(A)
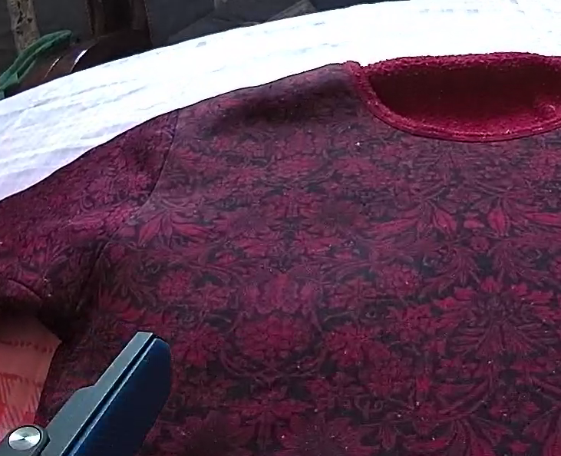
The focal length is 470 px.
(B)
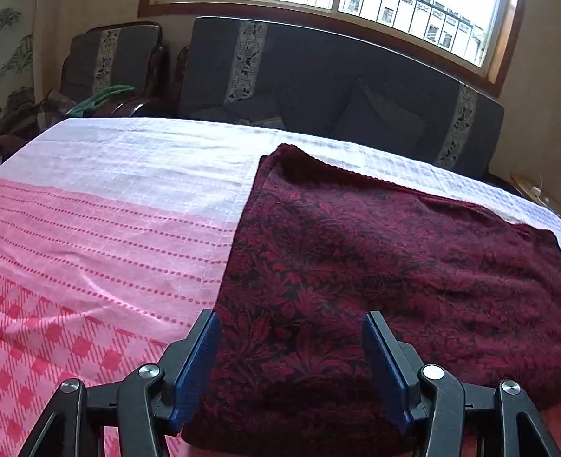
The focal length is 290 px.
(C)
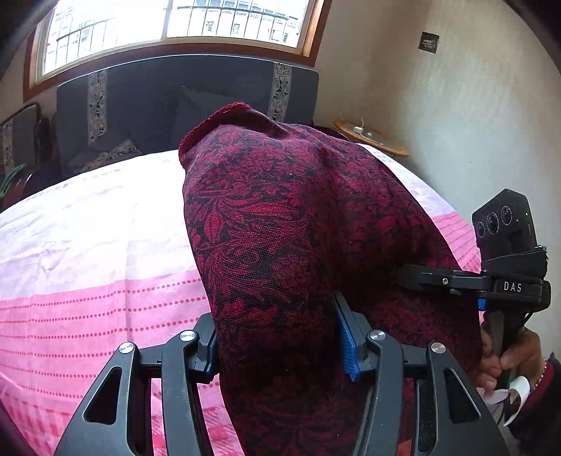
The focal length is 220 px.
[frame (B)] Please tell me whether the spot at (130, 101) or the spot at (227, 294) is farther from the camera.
The spot at (130, 101)
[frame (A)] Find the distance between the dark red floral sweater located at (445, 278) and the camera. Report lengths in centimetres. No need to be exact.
17 cm
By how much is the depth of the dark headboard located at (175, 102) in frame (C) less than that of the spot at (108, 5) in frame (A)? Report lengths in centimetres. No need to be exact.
42 cm
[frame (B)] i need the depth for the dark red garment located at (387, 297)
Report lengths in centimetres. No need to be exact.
17 cm
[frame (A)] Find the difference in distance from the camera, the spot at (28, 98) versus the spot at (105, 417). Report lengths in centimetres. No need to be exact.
39 cm
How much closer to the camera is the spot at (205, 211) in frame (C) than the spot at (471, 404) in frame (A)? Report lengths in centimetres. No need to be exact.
4 cm
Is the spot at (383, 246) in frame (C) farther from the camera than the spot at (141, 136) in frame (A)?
No
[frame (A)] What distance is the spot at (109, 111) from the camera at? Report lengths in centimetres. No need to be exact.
37 cm
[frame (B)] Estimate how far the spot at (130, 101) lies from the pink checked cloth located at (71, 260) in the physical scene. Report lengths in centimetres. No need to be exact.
88 cm
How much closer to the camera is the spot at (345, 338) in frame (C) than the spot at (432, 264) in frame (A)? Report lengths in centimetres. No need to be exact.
10 cm
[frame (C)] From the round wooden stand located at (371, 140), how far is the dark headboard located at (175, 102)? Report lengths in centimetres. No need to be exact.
109 cm
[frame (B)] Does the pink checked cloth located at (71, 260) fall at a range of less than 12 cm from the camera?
No
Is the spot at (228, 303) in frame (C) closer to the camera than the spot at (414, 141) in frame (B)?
Yes
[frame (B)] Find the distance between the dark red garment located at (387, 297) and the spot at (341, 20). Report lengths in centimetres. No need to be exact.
137 cm
